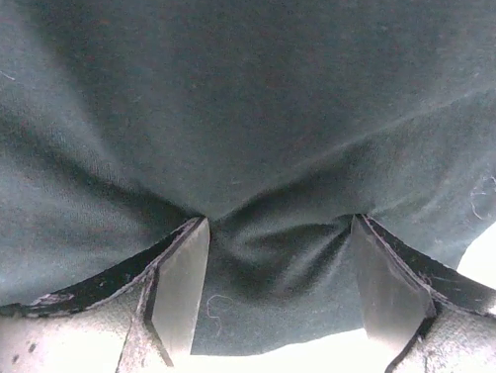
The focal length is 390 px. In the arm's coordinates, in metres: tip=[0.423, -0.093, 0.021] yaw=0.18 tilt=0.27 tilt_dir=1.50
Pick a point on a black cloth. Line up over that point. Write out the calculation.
Black cloth: pixel (275, 88)
Going straight down, the gripper lands at: (277, 223)
Offset right in the image ≈ 0.000 m
Offset up in the image ≈ 0.059 m
Image right, in the arm's axes = (cos(yaw), sin(yaw)) = (cos(0.18), sin(0.18)) = (0.984, 0.179)
Image up, in the arm's axes = (-sin(yaw), cos(yaw)) = (-0.179, 0.984)
Move = offset right × image right + offset up × image up = 0.000 × (0.984, 0.179) + 0.059 × (-0.179, 0.984) = (-0.011, 0.058) m
Goal = tip + move = (0.423, -0.093) + (-0.011, 0.058) = (0.412, -0.035) m
Length of the move = √((-0.011)² + 0.058²) = 0.059 m
Lined up already (within 0.02 m)? 0.059 ≥ 0.02, so no
